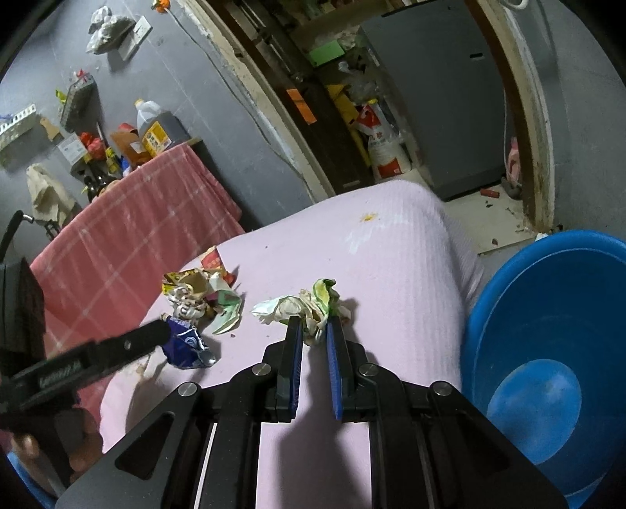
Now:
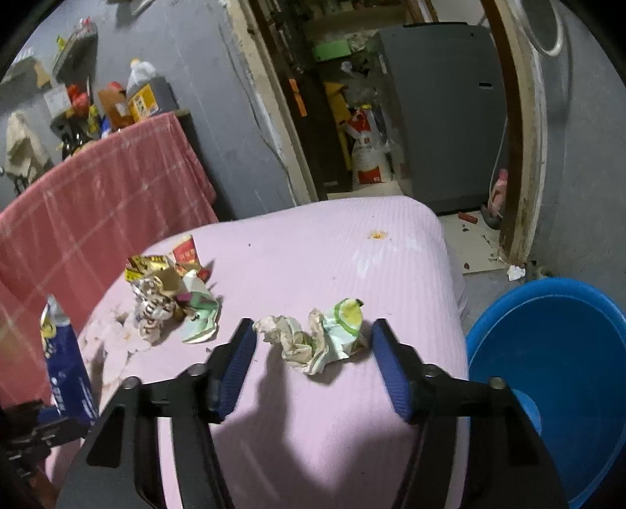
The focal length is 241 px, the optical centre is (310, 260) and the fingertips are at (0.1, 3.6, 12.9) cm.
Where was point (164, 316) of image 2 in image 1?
[197, 314]
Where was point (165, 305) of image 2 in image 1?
[197, 306]
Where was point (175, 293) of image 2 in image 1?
[203, 294]
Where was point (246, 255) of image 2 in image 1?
[263, 256]
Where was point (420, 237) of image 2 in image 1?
[408, 212]
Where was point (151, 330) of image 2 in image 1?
[187, 328]
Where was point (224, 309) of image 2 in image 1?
[246, 302]
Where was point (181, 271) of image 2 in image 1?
[208, 275]
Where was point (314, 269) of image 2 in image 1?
[315, 256]
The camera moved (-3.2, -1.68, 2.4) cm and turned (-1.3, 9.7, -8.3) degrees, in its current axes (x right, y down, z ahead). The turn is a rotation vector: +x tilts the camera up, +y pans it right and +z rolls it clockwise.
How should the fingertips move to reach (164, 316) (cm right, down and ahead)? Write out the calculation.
Same point in image 1: (197, 314)
Lens distortion: too large to triangulate
Estimated depth ≈ 17.1 cm
Right of the camera ≈ -12.2 cm
Down from the camera ≈ 4.6 cm
From the fingertips = (right, down, depth) − fingertips = (-12.2, 4.6, 17.1) − (0.1, 3.6, 12.9) = (-12.3, 1.0, 4.2) cm
Between the fingers? no
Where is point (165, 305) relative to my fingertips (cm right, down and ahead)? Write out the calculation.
Same point in image 1: (197, 306)
Lens distortion: too large to triangulate
Estimated depth ≈ 17.3 cm
Right of the camera ≈ -12.2 cm
Down from the camera ≈ 3.8 cm
From the fingertips = (right, down, depth) − fingertips = (-12.2, 3.8, 17.3) − (0.1, 3.6, 12.9) = (-12.3, 0.2, 4.4) cm
Between the fingers? no
